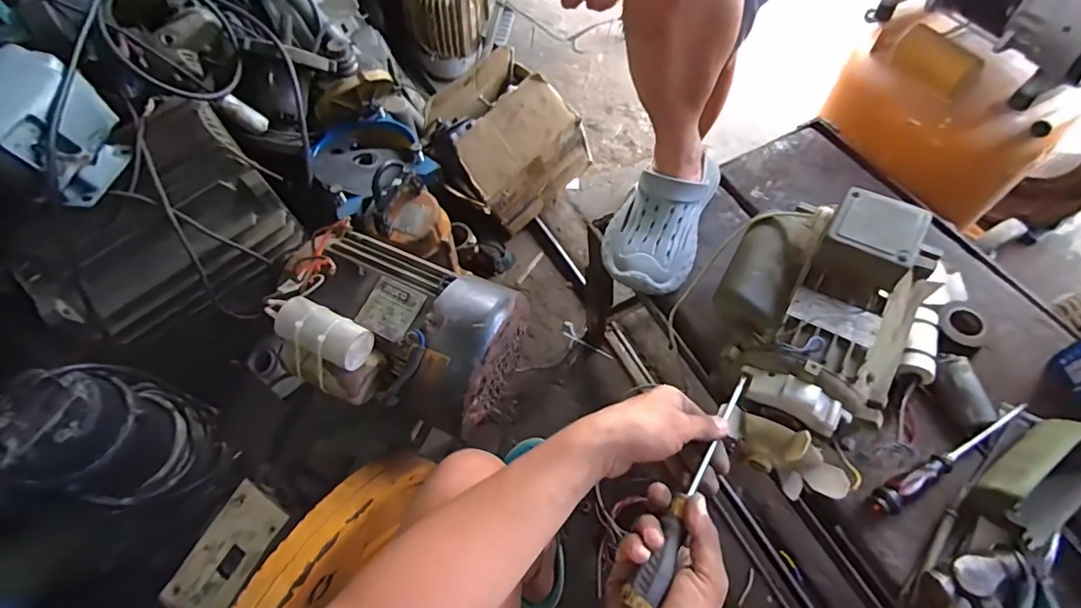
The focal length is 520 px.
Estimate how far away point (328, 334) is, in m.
0.551
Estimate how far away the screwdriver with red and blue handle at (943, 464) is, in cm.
58.4
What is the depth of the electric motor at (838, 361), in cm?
54.5
